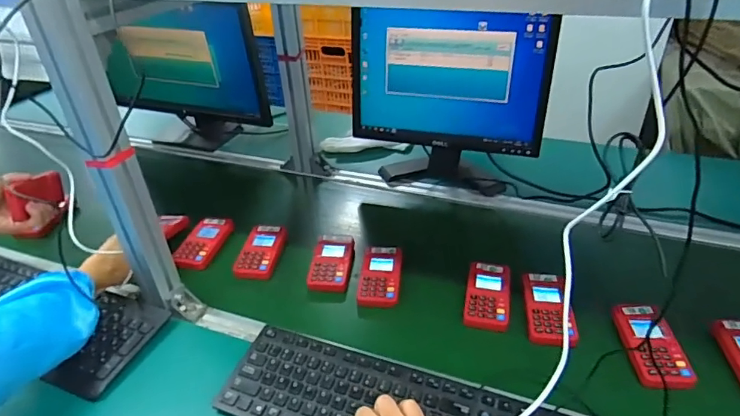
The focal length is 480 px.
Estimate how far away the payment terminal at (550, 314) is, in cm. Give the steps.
Opposite edges: (546, 273), (554, 346)
Actual size ≈ 10.4 cm
Apparent size = sqrt((554 - 546)^2 + (346 - 273)^2) = 73 px
Distance from the camera = focal length * actual size / apparent size = 480 * 10.4 / 73 = 68.4 cm
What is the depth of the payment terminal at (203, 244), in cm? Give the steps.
Opposite edges: (224, 218), (184, 268)
Actual size ≈ 11.2 cm
Apparent size = sqrt((224 - 184)^2 + (268 - 218)^2) = 64 px
Distance from the camera = focal length * actual size / apparent size = 480 * 11.2 / 64 = 84.0 cm
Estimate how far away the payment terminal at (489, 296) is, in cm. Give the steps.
Opposite edges: (486, 263), (486, 330)
Actual size ≈ 10.0 cm
Apparent size = 330 - 263 = 67 px
Distance from the camera = focal length * actual size / apparent size = 480 * 10.0 / 67 = 71.6 cm
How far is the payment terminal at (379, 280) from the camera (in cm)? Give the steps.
Opposite edges: (379, 246), (379, 307)
Actual size ≈ 9.7 cm
Apparent size = 307 - 246 = 61 px
Distance from the camera = focal length * actual size / apparent size = 480 * 9.7 / 61 = 76.3 cm
